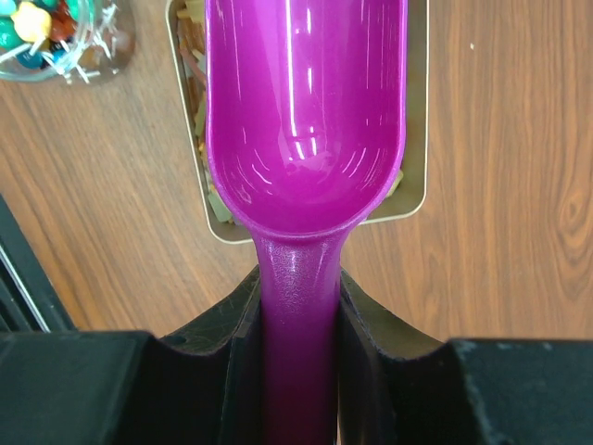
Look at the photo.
lens-to-purple scoop at (306, 120) distance: 5in.
real distance the purple scoop at (306, 120) to the square tin at (420, 140): 9in.
lens-to-square tin at (420, 140) distance: 13in.
